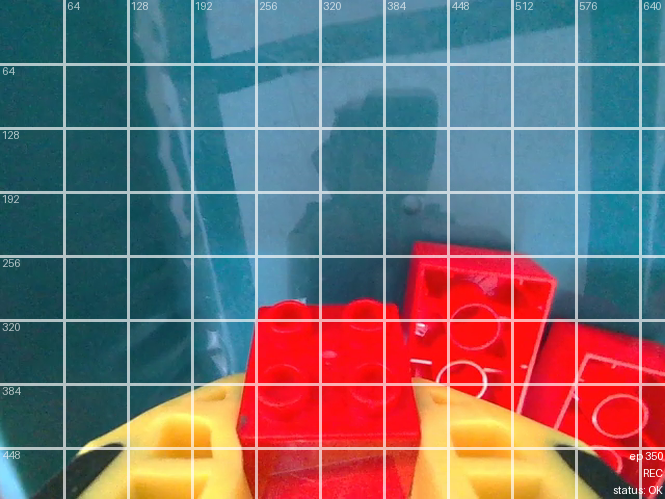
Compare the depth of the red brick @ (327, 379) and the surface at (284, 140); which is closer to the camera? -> red brick @ (327, 379)
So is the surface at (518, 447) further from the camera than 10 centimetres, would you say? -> no
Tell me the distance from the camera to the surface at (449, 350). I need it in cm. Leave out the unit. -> 10.3
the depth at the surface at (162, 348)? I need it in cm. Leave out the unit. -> 11.4
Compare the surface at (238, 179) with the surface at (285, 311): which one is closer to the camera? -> surface at (285, 311)
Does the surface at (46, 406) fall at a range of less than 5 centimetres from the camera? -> no
